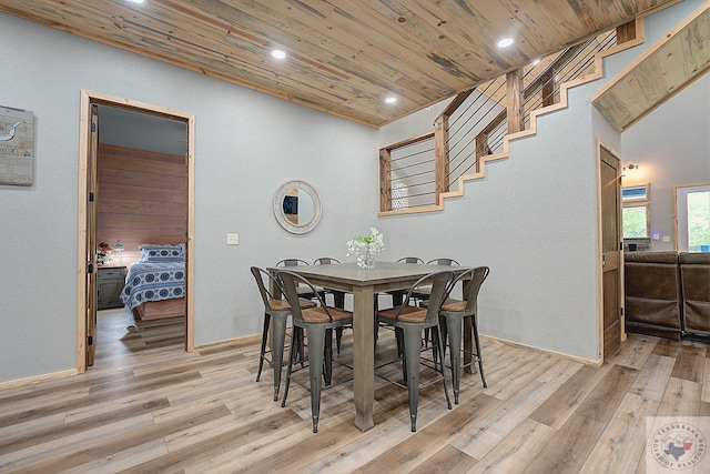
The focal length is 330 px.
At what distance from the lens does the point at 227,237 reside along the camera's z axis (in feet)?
12.3

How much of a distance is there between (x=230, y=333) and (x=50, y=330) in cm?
152

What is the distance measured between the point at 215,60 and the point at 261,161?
3.71 feet

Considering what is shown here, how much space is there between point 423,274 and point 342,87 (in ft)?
8.80

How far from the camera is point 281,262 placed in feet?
12.6

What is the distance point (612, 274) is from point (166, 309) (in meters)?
5.77

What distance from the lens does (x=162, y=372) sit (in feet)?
9.51

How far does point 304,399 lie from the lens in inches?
94.1

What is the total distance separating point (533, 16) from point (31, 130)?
13.9 ft

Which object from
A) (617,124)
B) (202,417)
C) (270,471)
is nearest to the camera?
(270,471)

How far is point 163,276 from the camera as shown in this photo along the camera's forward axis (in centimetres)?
484

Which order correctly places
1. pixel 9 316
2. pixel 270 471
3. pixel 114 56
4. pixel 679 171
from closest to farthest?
pixel 270 471
pixel 9 316
pixel 114 56
pixel 679 171

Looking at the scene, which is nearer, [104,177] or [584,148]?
[584,148]

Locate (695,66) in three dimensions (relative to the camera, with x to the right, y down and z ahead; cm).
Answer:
(311, -156, 303)

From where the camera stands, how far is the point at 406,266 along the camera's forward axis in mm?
3080

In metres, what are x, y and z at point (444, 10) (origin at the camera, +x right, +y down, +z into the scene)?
(0.72, -1.83, 2.68)

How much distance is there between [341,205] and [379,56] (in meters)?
2.11

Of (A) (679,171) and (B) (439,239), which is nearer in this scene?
(B) (439,239)

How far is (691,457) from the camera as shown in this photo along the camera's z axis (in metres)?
1.70

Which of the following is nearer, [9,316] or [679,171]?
[9,316]

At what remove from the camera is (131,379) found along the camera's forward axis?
2748 mm

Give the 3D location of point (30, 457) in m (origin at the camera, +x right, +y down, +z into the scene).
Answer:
(-1.71, 1.16, 1.74)

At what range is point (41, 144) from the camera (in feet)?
9.01
